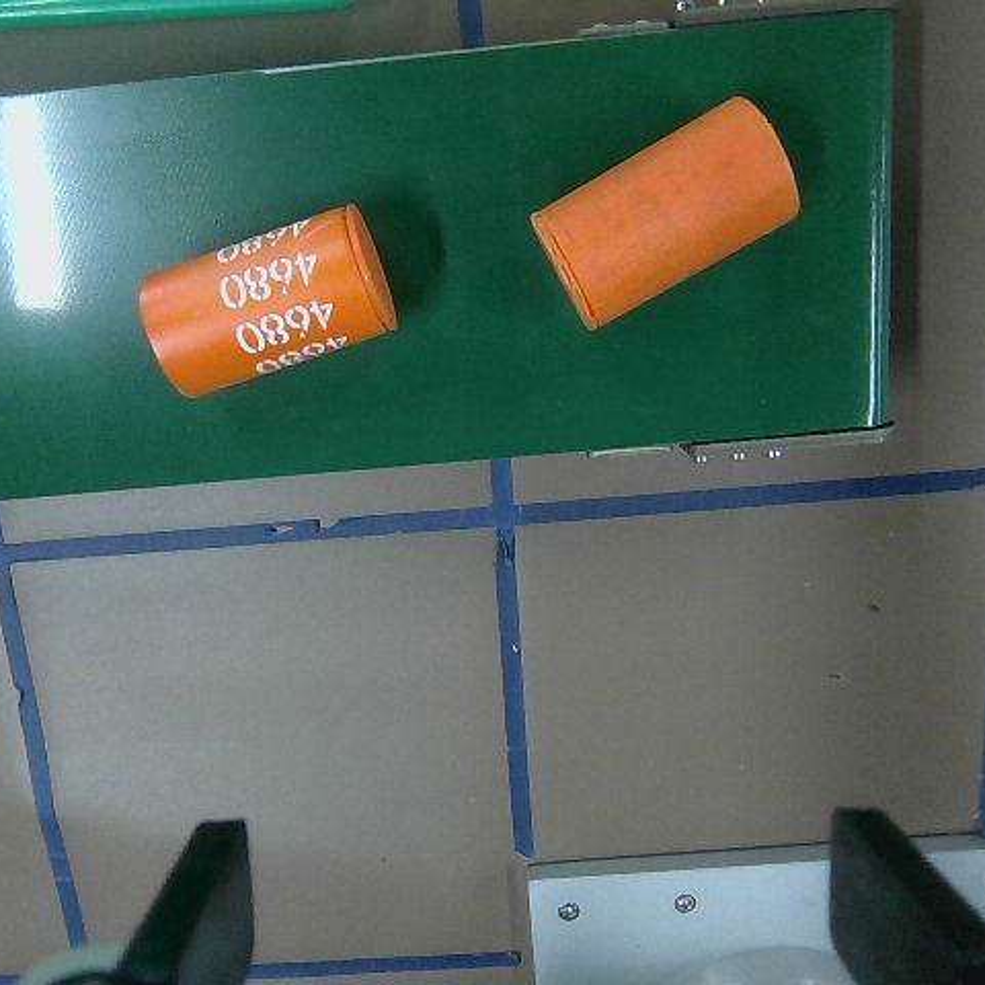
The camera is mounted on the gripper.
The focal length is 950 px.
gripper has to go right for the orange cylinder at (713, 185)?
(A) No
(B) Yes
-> (B)
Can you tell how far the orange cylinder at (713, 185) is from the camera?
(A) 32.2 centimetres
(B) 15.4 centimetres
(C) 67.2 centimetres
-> (A)
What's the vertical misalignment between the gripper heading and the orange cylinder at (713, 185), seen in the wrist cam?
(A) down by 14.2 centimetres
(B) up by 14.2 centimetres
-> (B)
